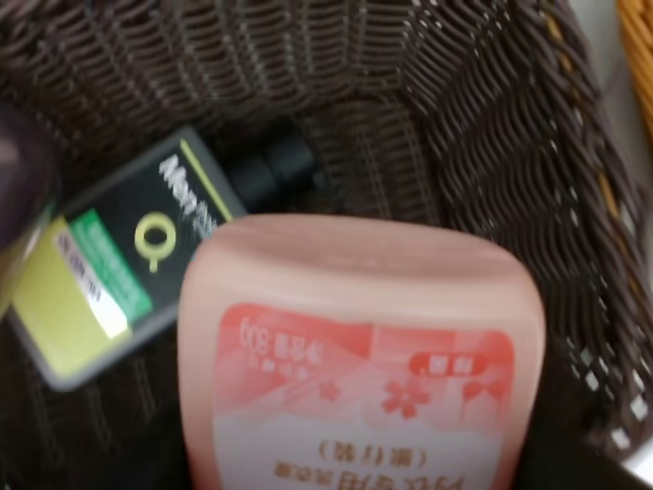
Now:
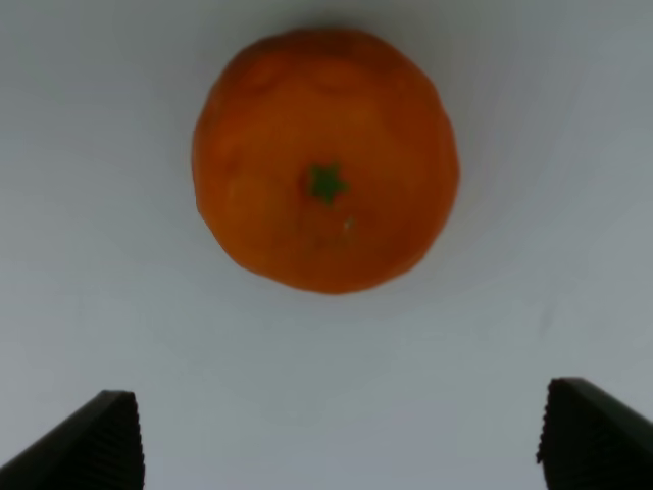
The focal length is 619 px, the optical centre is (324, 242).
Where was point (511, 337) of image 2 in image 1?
out of view
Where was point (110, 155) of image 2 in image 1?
out of view
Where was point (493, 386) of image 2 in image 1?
out of view
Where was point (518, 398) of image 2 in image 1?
out of view
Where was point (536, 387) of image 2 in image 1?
out of view
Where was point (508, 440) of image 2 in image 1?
out of view
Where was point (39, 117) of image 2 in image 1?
out of view
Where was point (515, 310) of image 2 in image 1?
out of view
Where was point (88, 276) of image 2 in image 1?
out of view
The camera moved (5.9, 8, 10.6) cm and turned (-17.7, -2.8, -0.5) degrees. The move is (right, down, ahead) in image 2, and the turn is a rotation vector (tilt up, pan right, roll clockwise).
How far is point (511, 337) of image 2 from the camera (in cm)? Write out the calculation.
Match in image 1: out of view, so can't triangulate
Depth ≈ 23.0 cm
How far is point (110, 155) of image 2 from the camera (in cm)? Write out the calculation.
Match in image 1: out of view, so can't triangulate
Depth ≈ 22.9 cm
